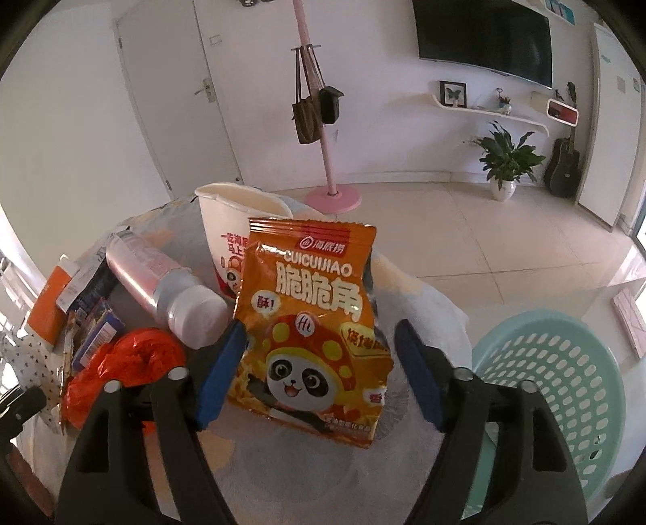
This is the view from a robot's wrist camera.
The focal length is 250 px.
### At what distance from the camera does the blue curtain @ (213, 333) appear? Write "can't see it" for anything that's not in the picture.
can't see it

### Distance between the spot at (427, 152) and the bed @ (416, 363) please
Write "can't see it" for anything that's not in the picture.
can't see it

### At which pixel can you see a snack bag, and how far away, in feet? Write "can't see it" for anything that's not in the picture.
(311, 331), 0.3 feet

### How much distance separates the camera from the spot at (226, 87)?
4.0 feet

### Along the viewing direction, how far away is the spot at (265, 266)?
0.4 feet

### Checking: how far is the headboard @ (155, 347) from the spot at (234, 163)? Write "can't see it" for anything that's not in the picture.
can't see it

